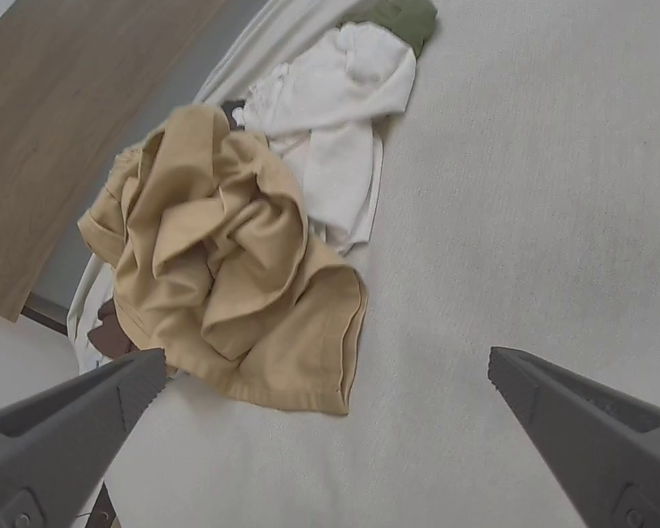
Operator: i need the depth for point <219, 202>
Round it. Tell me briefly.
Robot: 23cm or so.
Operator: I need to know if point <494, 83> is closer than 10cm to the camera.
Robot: no
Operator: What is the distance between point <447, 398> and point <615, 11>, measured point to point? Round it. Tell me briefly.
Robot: Roughly 27cm.
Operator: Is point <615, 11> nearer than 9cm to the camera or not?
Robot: no
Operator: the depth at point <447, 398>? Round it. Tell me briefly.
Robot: Around 17cm.
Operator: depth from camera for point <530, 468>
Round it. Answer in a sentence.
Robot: Point <530, 468> sits about 13cm away.
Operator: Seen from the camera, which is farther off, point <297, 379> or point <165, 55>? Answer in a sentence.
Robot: My answer is point <165, 55>.
